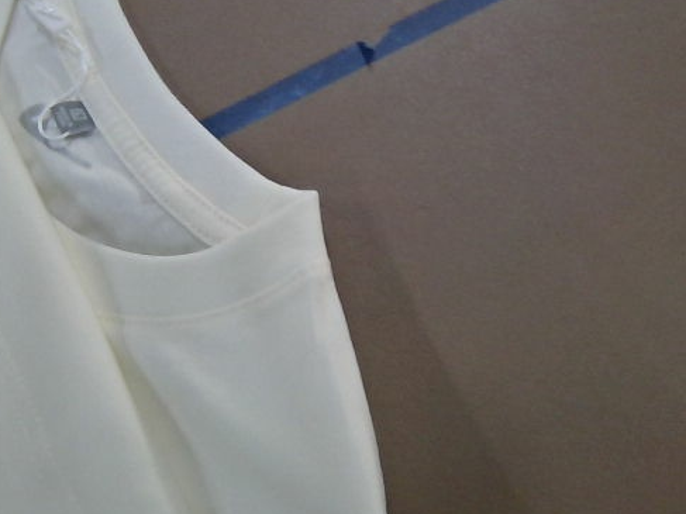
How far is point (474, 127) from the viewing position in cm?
20.5

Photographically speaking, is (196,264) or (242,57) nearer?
(196,264)

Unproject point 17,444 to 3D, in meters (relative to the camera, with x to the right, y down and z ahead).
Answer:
(-0.104, 0.060, 0.206)

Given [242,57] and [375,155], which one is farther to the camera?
[242,57]

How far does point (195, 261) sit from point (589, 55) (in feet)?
0.46

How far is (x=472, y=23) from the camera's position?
21.4 centimetres

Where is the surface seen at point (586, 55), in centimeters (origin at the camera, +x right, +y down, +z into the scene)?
(7.6, -6.3, 20.4)

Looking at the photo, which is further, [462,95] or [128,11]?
[128,11]

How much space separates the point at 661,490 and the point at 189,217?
15.7 cm

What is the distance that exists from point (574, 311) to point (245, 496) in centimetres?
10.8

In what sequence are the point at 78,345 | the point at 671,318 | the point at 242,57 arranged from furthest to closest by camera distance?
the point at 242,57, the point at 78,345, the point at 671,318

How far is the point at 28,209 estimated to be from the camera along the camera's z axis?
222mm

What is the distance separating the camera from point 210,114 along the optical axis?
8.87 inches

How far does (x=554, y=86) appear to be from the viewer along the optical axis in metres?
0.20

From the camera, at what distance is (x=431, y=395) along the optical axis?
187 mm

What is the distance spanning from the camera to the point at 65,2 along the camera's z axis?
0.808ft

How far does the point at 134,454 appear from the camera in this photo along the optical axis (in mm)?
195

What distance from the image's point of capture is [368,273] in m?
0.20

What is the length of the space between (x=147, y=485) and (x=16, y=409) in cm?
5.3

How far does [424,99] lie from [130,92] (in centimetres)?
10.5

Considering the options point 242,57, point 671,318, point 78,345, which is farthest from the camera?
point 242,57

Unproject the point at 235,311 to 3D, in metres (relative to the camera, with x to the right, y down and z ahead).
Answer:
(-0.033, 0.017, 0.200)

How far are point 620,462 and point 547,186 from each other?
3.12 inches
